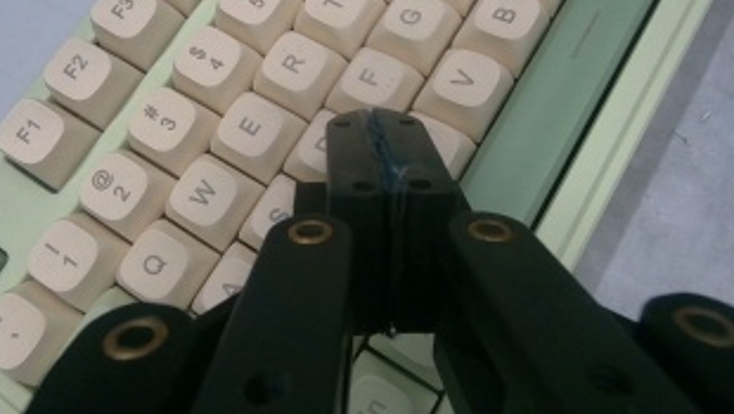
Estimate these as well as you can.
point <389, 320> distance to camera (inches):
3.5
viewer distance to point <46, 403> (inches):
2.0
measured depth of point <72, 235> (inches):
4.4
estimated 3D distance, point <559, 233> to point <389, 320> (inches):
1.8
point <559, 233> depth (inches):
4.4
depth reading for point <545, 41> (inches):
4.7
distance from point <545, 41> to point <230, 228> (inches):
3.3
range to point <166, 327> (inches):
2.4
